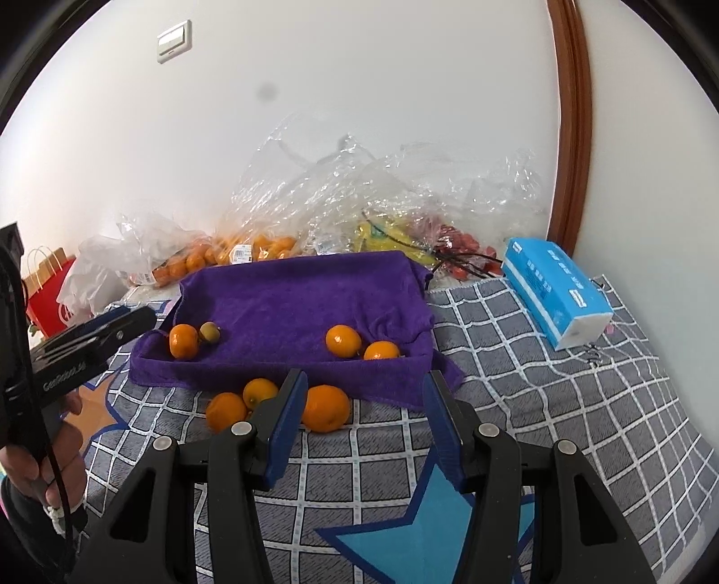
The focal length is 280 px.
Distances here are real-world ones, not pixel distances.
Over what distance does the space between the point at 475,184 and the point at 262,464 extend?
1.752ft

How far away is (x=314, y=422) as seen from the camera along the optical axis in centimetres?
20.2

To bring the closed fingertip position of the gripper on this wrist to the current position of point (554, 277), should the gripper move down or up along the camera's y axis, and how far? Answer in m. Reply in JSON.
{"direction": "up", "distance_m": 0.069}

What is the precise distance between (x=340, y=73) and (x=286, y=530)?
1.954 feet

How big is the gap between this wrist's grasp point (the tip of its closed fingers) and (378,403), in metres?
0.119

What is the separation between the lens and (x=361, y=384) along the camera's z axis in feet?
0.772

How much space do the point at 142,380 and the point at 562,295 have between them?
1.611 feet

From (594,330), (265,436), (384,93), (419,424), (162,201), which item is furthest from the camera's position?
(162,201)

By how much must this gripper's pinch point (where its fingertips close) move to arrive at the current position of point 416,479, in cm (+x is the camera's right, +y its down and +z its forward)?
(3.7, 9.4, 4.8)

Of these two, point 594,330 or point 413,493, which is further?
point 594,330

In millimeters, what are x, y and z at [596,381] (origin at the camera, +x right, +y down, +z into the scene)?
(238, 78, 204)

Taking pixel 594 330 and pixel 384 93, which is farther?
pixel 384 93

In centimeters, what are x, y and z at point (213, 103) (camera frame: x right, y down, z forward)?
(-28.6, -38.2, 35.7)

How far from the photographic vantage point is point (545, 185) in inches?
18.08

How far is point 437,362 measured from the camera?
26.5 centimetres

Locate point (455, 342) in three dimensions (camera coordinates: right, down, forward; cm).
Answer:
(9.7, 3.9, 28.5)

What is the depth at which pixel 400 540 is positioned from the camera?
5.40 inches

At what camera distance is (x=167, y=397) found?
0.786 ft

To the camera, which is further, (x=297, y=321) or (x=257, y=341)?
(x=297, y=321)

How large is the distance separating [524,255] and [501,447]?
30.9cm

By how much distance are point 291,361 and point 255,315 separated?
0.104m

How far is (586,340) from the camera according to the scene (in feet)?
0.831

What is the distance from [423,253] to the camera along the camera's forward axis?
0.406 m

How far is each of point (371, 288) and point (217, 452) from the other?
1.060 ft

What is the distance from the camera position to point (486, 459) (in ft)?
0.218

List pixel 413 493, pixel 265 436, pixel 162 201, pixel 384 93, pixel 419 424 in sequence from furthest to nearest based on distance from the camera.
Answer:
pixel 162 201 > pixel 384 93 > pixel 419 424 > pixel 413 493 > pixel 265 436

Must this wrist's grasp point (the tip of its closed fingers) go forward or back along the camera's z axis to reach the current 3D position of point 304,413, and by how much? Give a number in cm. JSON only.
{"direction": "forward", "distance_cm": 7.5}
